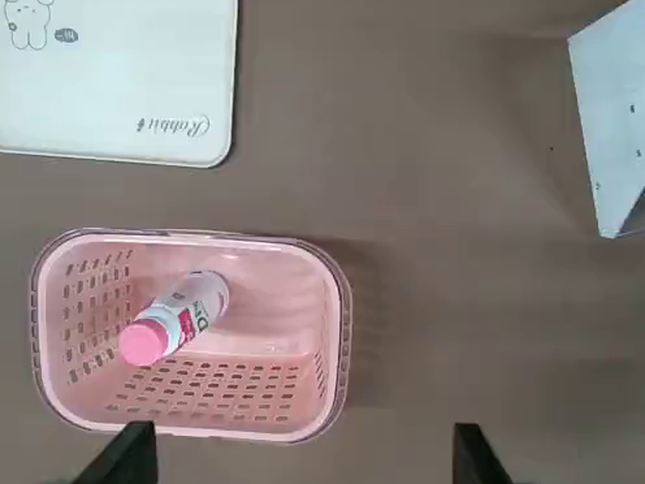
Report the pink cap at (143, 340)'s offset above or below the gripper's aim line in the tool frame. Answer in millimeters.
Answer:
48 mm down
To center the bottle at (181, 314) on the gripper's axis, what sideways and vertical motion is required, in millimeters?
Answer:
143 mm to the left, 36 mm down
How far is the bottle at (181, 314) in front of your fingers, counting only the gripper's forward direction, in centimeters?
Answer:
approx. 31.9 cm
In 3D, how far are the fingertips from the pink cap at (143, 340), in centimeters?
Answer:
approx. 31.8 cm
